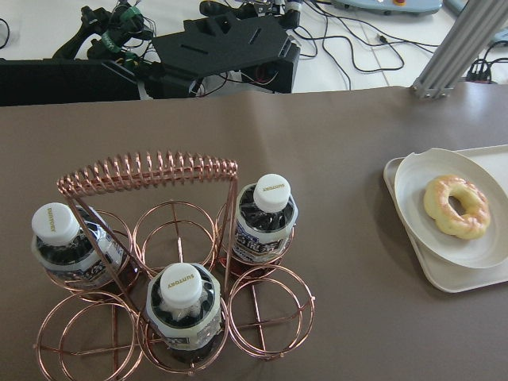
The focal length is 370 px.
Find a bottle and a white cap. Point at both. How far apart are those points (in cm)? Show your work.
Bottle: pixel (184, 291), depth: about 27.2 cm
White cap: pixel (55, 225), depth: about 29.0 cm
Gap across the image: about 11.5 cm
Depth gap = 29.0 - 27.2 = 1.8 cm
Straight-line distance = sqrt(gap across the image^2 + depth gap^2) = sqrt(11.5^2 + 1.8^2) = 11.6 cm
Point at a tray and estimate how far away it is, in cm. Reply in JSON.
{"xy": [448, 277], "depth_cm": 52.7}
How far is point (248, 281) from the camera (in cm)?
47.3
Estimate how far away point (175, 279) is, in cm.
27.3
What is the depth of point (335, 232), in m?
0.543
